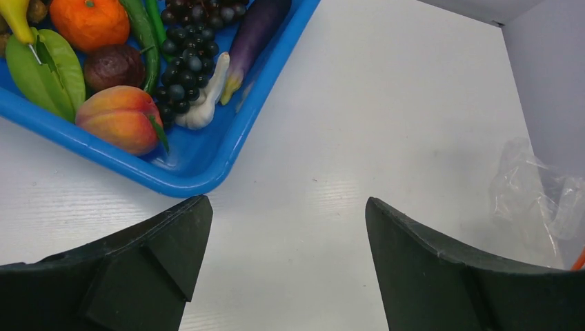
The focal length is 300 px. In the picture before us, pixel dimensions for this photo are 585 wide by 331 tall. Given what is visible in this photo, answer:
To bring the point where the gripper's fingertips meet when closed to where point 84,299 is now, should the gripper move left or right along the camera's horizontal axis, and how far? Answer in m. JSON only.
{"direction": "left", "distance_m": 0.041}

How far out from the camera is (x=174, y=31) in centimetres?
35.2

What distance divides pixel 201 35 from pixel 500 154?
0.64 m

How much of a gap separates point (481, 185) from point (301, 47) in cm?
43.8

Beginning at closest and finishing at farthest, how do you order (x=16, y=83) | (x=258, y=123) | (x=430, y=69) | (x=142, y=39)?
(x=16, y=83) < (x=142, y=39) < (x=258, y=123) < (x=430, y=69)

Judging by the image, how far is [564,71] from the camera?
66.7cm

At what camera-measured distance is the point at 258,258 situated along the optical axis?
37.7 centimetres

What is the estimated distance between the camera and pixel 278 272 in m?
0.38

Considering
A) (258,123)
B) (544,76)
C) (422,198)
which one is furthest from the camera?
(544,76)

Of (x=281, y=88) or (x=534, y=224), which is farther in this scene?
(x=534, y=224)

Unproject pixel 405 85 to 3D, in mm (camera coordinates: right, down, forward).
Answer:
(207, -157, 563)

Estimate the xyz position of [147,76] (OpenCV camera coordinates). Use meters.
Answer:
(-0.173, -0.108, 0.345)

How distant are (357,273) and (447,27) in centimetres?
58.1

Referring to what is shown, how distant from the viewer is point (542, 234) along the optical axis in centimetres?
63.6

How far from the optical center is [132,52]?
320 mm

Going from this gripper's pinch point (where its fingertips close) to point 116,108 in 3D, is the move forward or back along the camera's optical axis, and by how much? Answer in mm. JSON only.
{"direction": "forward", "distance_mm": 129}

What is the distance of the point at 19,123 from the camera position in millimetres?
208

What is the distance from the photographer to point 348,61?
0.52 m

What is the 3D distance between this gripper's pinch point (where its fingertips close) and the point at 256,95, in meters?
0.17

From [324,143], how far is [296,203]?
10.7cm

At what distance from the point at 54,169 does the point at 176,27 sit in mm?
207

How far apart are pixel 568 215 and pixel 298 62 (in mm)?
677

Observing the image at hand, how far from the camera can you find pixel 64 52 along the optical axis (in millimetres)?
298

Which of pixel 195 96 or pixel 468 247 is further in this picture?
pixel 195 96

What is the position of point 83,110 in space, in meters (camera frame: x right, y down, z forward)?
(-0.202, -0.055, 0.281)

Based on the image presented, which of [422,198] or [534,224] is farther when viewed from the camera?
[534,224]

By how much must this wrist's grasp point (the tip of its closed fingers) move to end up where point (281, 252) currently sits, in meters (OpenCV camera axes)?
(-0.016, 0.092, 0.242)
